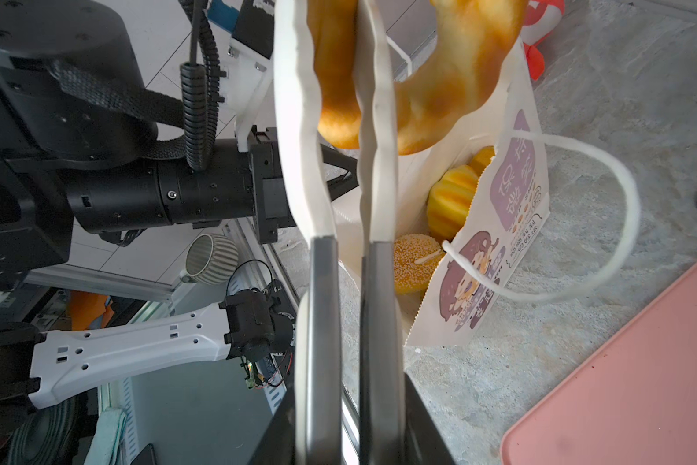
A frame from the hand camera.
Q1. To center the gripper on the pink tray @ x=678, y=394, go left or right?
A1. Going by the photo, right.

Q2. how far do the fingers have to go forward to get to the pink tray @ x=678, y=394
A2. Close to 0.134 m.

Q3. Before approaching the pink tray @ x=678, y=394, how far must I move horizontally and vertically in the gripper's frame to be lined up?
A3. It's 0.342 m to the right and 0.197 m down in the gripper's frame.

